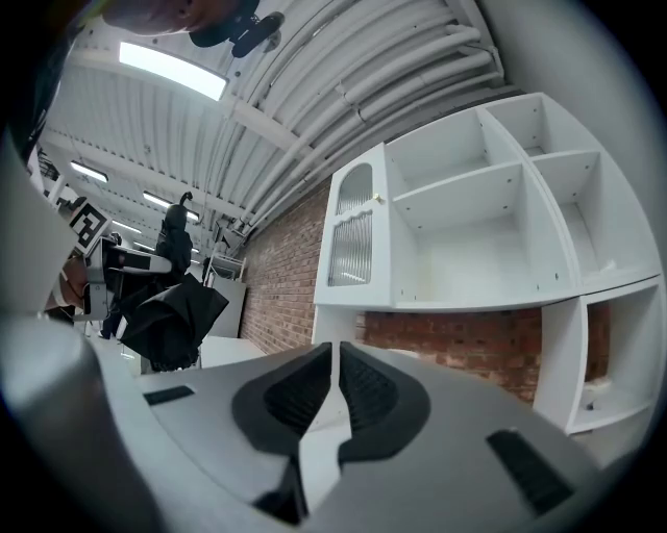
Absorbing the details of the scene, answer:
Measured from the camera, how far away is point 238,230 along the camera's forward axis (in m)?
2.87

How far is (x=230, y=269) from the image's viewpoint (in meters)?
3.02

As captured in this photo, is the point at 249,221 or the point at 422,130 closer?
the point at 422,130

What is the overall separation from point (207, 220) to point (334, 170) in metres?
3.67

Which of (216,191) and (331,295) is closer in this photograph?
(331,295)

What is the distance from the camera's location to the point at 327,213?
67.1cm

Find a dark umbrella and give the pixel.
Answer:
(166, 312)

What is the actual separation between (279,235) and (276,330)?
119.7 cm

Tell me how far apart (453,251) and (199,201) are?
3704 millimetres

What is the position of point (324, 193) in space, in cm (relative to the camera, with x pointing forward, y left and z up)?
(146.6, 11.7, 72.1)

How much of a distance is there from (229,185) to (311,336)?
272.5 centimetres

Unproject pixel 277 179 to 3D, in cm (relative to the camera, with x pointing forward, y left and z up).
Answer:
(203.3, 84.8, 125.3)

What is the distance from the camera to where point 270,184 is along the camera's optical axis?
1644 millimetres

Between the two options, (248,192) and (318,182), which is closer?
(318,182)

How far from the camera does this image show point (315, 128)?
998 mm

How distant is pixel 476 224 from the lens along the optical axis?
457 millimetres

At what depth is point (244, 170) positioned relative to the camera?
1.89m

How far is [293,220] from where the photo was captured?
71.04 inches
